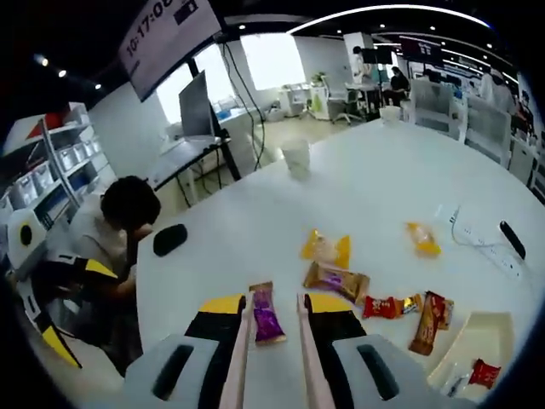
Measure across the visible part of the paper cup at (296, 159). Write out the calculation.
Actual size ≈ 5.8 cm
Edge pixels: (285, 159), (309, 159)
Size in the image = 309 - 285 = 24 px
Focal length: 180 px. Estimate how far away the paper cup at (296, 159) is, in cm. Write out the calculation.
Depth = focal length · actual size / size in the image = 180 · 5.8 / 24 = 43.5 cm
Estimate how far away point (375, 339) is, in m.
0.050
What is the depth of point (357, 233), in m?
0.279
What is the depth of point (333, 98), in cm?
286.4
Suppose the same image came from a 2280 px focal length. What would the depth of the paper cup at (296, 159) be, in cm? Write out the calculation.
Depth = focal length · actual size / size in the image = 2280 · 5.8 / 24 = 551.0 cm
